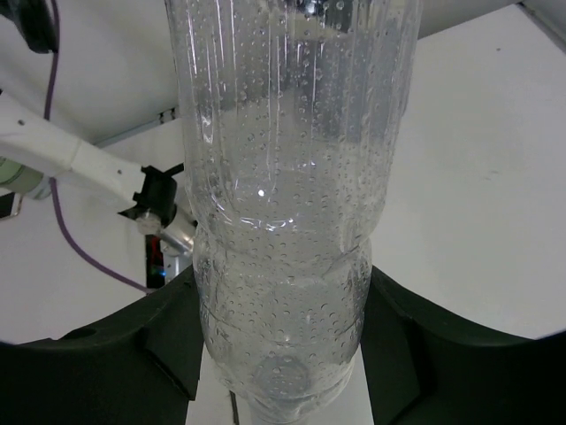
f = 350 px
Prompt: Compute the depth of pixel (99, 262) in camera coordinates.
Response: It's 66.6 centimetres away.

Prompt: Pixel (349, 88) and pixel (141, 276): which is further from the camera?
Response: Pixel (141, 276) is more distant.

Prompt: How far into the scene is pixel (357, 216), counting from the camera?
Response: Looks like 11.0 centimetres.

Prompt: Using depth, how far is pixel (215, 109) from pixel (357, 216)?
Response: I'd say 5.3 centimetres.

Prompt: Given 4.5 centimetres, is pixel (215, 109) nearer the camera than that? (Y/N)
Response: N.

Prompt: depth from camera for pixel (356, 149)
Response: I'd estimate 10.2 centimetres.

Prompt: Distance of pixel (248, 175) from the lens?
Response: Maybe 10.1 centimetres.

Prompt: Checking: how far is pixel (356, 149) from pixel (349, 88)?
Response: Somewhere around 1.7 centimetres.

